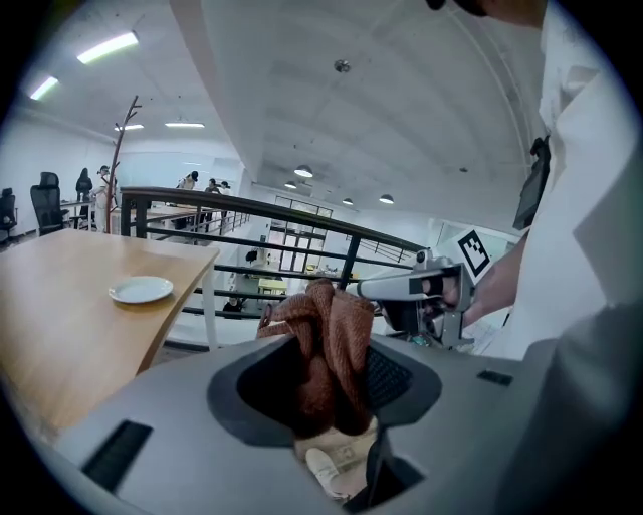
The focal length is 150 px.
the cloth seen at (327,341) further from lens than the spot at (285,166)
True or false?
False.

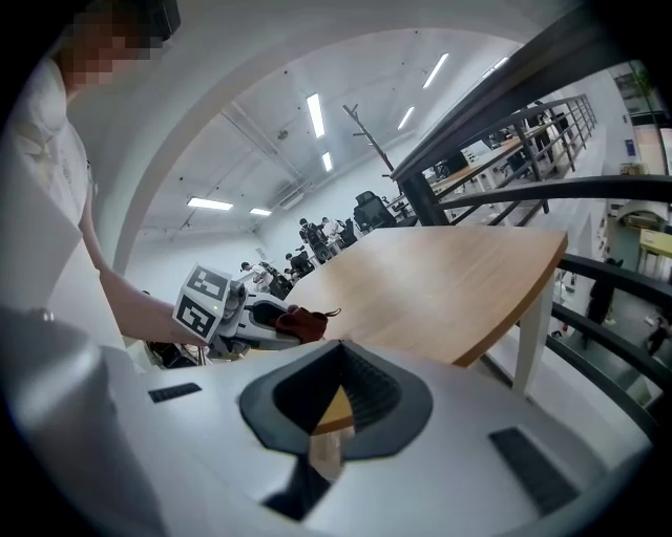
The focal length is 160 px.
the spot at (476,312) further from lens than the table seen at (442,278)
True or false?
False.

